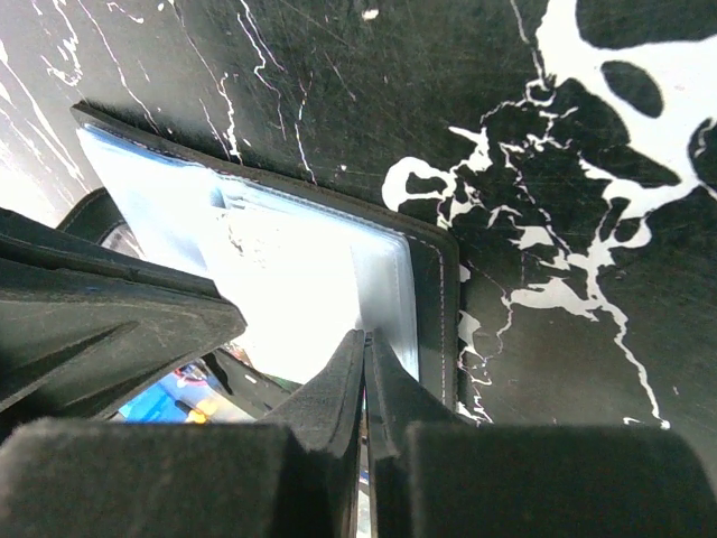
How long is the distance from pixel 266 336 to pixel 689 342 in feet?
0.476

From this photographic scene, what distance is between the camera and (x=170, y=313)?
15.5cm

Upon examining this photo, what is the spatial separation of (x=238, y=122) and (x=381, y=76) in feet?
0.172

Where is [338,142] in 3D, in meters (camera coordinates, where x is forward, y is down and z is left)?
(0.110, -0.028, 0.004)

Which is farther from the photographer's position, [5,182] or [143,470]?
[5,182]

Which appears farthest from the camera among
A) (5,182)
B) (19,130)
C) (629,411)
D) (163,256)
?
(5,182)

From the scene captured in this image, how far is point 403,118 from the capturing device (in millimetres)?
93

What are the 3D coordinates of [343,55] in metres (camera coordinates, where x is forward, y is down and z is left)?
(0.091, -0.040, 0.003)

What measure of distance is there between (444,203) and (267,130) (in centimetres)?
5.0

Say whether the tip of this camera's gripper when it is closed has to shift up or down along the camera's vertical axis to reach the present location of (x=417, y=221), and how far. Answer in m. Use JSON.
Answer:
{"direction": "up", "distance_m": 0.030}

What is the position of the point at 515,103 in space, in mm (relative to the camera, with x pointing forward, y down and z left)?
(77, -26, -25)

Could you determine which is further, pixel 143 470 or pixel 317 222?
pixel 317 222

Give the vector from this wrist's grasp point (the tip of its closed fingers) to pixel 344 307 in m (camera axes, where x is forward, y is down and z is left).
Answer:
(-0.002, -0.007, 0.000)

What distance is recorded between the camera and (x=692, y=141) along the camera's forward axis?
65mm

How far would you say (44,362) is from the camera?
14.5 cm

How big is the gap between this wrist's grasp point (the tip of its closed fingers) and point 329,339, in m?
0.018

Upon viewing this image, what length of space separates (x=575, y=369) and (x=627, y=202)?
0.176ft

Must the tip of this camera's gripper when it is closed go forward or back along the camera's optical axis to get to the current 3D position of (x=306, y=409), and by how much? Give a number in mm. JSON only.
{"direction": "back", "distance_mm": 66}

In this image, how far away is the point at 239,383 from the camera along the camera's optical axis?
0.407 m

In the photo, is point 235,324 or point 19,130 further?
point 19,130

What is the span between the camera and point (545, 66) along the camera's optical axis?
2.77 inches

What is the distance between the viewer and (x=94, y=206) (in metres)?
0.217

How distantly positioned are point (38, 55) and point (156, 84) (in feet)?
0.224

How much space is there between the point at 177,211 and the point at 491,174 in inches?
4.78

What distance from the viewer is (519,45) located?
70mm

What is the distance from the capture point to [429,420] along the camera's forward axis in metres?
0.078

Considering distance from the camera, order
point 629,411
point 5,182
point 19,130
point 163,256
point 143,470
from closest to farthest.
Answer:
point 143,470 → point 629,411 → point 163,256 → point 19,130 → point 5,182
